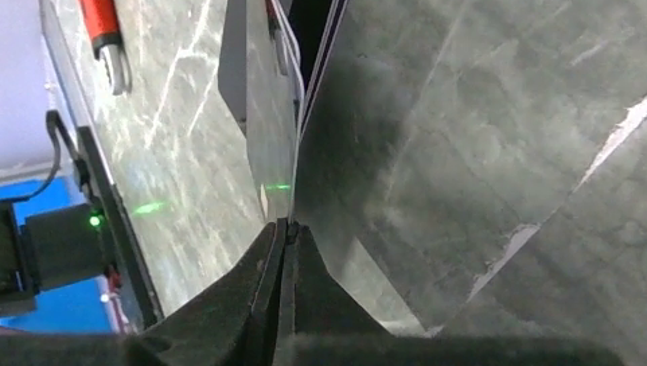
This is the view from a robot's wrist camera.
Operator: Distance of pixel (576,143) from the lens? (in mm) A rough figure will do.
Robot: Roughly 91 millimeters from the viewpoint.
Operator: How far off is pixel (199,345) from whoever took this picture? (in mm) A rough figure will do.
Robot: The camera is 74 millimeters from pixel (199,345).
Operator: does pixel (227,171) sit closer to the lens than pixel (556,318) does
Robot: no
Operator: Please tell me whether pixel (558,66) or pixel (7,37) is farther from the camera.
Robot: Pixel (7,37) is deeper.
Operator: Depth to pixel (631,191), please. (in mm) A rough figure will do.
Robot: That's 85 millimeters.
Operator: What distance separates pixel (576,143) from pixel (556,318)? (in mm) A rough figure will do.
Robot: roughly 32 millimeters
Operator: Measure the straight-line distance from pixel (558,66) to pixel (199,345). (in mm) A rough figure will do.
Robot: My estimate is 67 millimeters.
